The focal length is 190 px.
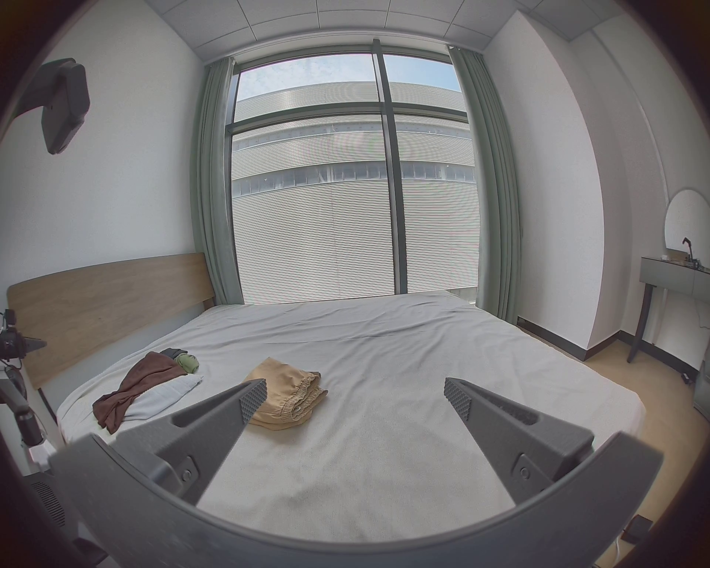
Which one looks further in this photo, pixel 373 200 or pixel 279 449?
pixel 373 200

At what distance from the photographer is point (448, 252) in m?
1.491

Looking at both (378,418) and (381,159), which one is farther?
(381,159)

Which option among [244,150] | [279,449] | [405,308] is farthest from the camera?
[244,150]

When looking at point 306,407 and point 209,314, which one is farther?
point 209,314

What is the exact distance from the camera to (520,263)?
4.457 ft

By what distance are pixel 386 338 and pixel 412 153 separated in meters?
1.466

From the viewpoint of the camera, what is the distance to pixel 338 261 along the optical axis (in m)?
1.563

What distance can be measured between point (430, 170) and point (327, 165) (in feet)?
2.790

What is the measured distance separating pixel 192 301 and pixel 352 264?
130.0 centimetres

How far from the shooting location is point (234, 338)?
84.7 cm

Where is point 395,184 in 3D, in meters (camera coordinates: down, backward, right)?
(-0.770, -1.366, 0.311)

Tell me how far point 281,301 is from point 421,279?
3.907 feet

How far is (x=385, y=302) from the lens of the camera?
1314 millimetres

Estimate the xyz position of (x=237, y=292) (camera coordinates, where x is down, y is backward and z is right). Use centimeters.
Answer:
(6.7, -147.1, -98.7)

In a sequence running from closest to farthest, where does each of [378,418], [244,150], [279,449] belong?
1. [279,449]
2. [378,418]
3. [244,150]

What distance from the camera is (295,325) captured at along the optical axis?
1003 mm

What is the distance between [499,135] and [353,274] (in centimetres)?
183.3

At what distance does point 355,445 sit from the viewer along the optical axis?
1.085 ft

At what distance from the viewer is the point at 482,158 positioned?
122.5 cm

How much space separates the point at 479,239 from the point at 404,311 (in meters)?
0.967

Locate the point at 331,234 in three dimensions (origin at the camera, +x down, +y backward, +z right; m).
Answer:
(-0.402, -1.525, -0.189)

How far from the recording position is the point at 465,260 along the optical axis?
1498 mm
